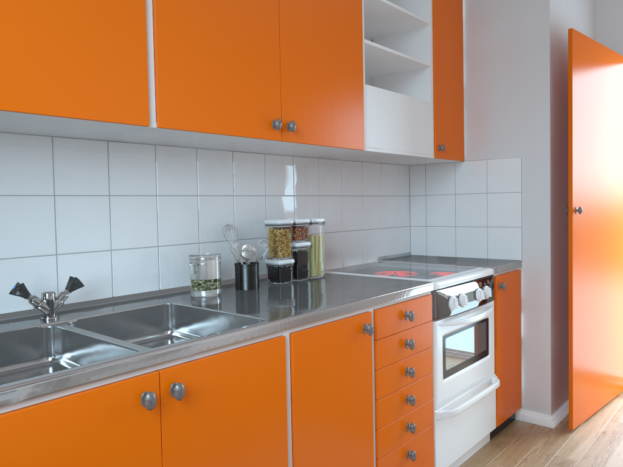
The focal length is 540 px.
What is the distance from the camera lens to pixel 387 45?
2.94m

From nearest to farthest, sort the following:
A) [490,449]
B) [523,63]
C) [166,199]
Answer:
[166,199] → [490,449] → [523,63]

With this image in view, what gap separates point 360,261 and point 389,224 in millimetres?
357

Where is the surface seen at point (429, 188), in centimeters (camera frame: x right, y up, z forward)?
(80, 23, 322)

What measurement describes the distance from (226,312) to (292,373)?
0.88 feet

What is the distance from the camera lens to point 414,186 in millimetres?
3287

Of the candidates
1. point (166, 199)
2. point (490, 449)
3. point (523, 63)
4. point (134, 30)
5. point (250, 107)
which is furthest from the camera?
point (523, 63)

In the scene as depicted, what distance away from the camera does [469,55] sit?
3.02 meters

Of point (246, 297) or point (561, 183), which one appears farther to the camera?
point (561, 183)

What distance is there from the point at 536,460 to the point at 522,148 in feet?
5.05

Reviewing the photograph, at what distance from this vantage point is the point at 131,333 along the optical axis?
1707 millimetres

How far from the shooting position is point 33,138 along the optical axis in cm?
164

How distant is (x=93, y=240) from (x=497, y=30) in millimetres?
2366

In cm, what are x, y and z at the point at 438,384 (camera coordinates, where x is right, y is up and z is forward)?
(58, -64, 219)

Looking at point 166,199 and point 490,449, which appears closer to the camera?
point 166,199

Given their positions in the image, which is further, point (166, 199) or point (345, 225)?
point (345, 225)

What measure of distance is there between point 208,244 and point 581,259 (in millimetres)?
1924

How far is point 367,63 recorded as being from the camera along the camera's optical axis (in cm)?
269

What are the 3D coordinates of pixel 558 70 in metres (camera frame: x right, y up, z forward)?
(1.39, 0.83, 2.85)

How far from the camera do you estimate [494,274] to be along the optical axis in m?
2.63

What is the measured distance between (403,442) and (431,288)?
0.59 m

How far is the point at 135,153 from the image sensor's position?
6.25ft

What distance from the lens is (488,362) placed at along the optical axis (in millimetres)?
2560
